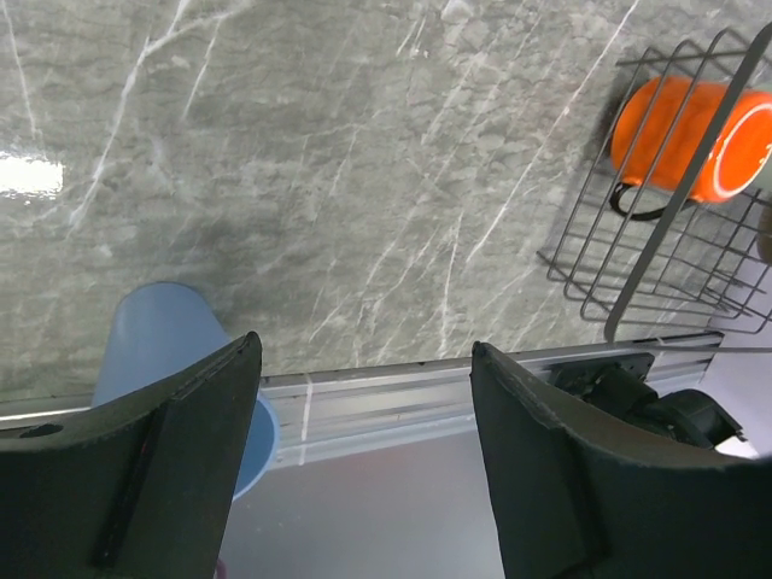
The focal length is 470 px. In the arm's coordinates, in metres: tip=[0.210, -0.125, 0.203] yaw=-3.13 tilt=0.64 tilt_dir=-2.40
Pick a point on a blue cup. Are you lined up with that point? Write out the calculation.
Blue cup: pixel (167, 328)
Where the gripper would land if lowered vertically: (229, 198)
Offset right in the picture ≈ -0.054 m
Offset up in the picture ≈ -0.046 m
Picture right, in the arm's axes = (cos(yaw), sin(yaw)) = (cos(-3.13), sin(-3.13)) = (-1.000, -0.012)
Picture up, in the arm's axes = (-sin(yaw), cos(yaw)) = (0.012, -1.000)
Move = offset right * picture right + offset up * picture up = -0.054 * (-1.000, -0.012) + (-0.046) * (0.012, -1.000) = (0.053, 0.047) m
New position = tip + move = (0.210, -0.125) + (0.053, 0.047) = (0.263, -0.078) m
Distance to move = sqrt(0.053^2 + 0.047^2) = 0.071 m
Lined up (within 0.02 m)? 0.071 >= 0.02, so no
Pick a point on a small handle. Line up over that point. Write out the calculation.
Small handle: pixel (620, 189)
Where the gripper would land if lowered vertically: (229, 198)
Offset right in the picture ≈ 0.356 m
Offset up in the picture ≈ -0.029 m
Picture right, in the arm's axes = (cos(yaw), sin(yaw)) = (cos(-3.13), sin(-3.13)) = (-1.000, -0.012)
Picture up, in the arm's axes = (-sin(yaw), cos(yaw)) = (0.012, -1.000)
Move = offset right * picture right + offset up * picture up = 0.356 * (-1.000, -0.012) + (-0.029) * (0.012, -1.000) = (-0.356, 0.025) m
New position = tip + move = (0.210, -0.125) + (-0.356, 0.025) = (-0.146, -0.100) m
Distance to move = sqrt((-0.356)^2 + 0.025^2) = 0.357 m
Lined up before the move (within 0.02 m)? 0.357 >= 0.02, so no
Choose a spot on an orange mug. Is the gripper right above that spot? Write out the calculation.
Orange mug: pixel (741, 151)
Where the gripper would land if lowered vertically: (229, 198)
Offset right in the picture ≈ 0.352 m
Offset up in the picture ≈ 0.022 m
Picture right, in the arm's axes = (cos(yaw), sin(yaw)) = (cos(-3.13), sin(-3.13)) = (-1.000, -0.012)
Picture up, in the arm's axes = (-sin(yaw), cos(yaw)) = (0.012, -1.000)
Move = offset right * picture right + offset up * picture up = 0.352 * (-1.000, -0.012) + 0.022 * (0.012, -1.000) = (-0.352, -0.026) m
New position = tip + move = (0.210, -0.125) + (-0.352, -0.026) = (-0.142, -0.151) m
Distance to move = sqrt((-0.352)^2 + (-0.026)^2) = 0.353 m
Lined up (within 0.02 m)? 0.353 >= 0.02, so no
